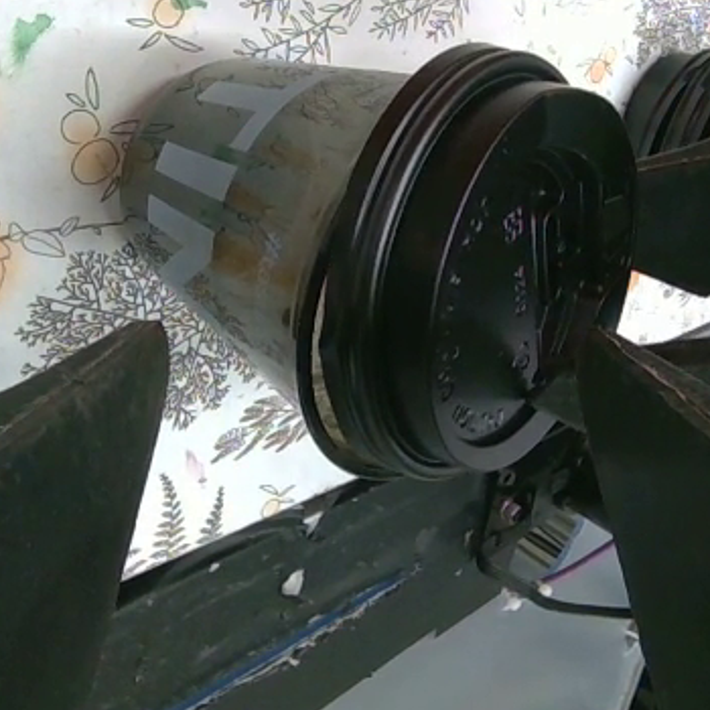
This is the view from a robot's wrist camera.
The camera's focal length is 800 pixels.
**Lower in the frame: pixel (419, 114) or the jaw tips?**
In the frame, the jaw tips appear lower than pixel (419, 114).

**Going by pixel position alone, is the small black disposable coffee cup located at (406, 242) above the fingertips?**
Yes.

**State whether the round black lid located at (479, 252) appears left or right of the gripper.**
My answer: right.

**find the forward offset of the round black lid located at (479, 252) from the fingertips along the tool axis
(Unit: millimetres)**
5 millimeters forward.

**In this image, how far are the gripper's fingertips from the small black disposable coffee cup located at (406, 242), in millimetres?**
27 millimeters from the fingertips.

